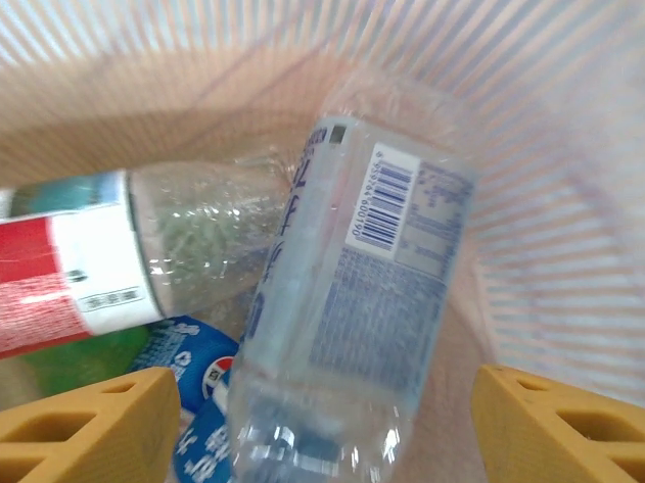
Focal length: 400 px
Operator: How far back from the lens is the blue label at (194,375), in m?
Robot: 0.200 meters
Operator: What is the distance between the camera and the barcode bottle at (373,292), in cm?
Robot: 11.4 centimeters
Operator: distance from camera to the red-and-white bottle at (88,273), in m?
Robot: 0.133 meters
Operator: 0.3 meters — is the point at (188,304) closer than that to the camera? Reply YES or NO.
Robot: YES
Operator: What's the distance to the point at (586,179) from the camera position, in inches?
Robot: 4.2 inches
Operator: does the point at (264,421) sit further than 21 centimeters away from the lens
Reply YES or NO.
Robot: NO
